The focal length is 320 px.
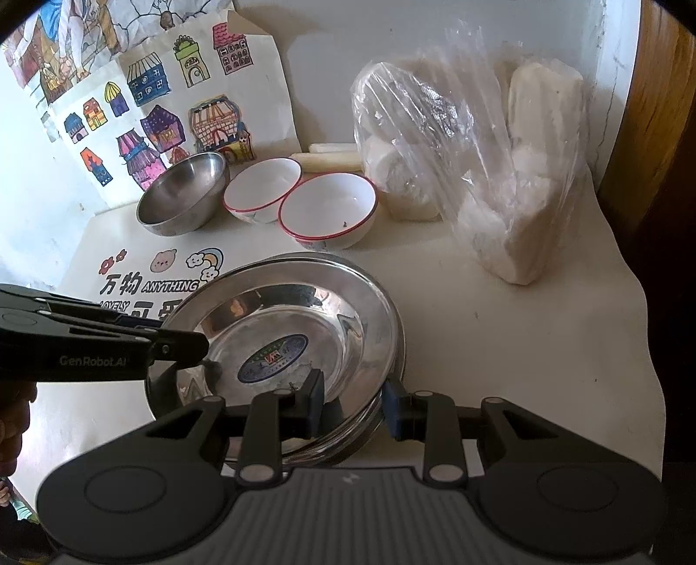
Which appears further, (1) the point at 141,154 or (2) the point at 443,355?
(1) the point at 141,154

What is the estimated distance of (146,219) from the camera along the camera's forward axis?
31.7 cm

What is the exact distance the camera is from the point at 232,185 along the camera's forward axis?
322 millimetres

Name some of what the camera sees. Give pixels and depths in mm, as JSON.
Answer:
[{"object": "steel bowl", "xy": [185, 196], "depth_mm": 343}]

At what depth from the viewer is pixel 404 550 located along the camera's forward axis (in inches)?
1.45

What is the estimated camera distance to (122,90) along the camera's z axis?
0.840 ft

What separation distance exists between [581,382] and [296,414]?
0.665 feet

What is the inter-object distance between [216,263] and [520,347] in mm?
288

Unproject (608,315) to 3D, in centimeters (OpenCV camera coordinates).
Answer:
(20.7, 1.1, 19.8)

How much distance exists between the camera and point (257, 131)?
1.086 feet

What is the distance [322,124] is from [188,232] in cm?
19.2

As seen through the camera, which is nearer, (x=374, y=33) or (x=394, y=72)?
(x=394, y=72)

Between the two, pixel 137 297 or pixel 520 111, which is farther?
pixel 137 297

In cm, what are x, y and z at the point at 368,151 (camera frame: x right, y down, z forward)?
(1.5, -12.8, 25.4)

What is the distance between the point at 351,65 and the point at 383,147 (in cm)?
11.7

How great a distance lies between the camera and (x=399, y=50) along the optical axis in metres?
0.241

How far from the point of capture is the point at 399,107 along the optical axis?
8.12 inches

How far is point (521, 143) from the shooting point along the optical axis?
175mm
